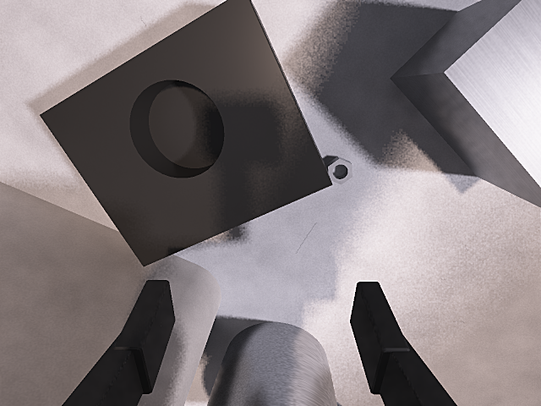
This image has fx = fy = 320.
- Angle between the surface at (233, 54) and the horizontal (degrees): 0 degrees
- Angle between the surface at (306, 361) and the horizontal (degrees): 87 degrees
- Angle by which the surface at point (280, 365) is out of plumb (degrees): 2 degrees
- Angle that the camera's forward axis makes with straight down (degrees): 20 degrees
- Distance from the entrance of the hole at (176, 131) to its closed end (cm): 2.0 centimetres
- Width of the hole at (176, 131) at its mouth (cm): 4.4 centimetres
